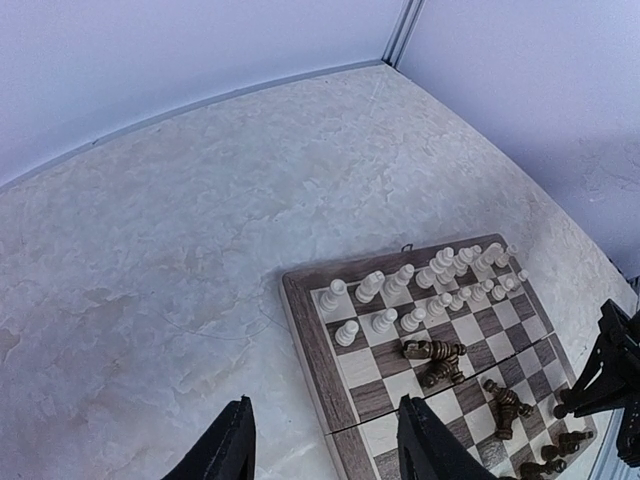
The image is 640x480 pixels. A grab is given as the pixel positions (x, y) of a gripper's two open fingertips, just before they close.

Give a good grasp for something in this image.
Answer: [[358, 271], [373, 313]]

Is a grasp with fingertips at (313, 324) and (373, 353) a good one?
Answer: Yes

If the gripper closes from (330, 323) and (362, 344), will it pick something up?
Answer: Yes

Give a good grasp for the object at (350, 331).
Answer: [[328, 321], [362, 349]]

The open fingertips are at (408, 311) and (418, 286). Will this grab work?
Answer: No

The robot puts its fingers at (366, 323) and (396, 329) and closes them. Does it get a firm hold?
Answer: Yes

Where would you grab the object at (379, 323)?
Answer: [[367, 309], [396, 338]]

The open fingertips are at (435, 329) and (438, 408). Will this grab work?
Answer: Yes

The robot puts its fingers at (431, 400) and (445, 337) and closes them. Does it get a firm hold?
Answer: Yes

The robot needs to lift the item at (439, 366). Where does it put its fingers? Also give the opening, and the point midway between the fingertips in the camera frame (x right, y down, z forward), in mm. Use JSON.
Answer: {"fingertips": [[430, 335], [435, 401]], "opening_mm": 62, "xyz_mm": [98, 110, 285]}

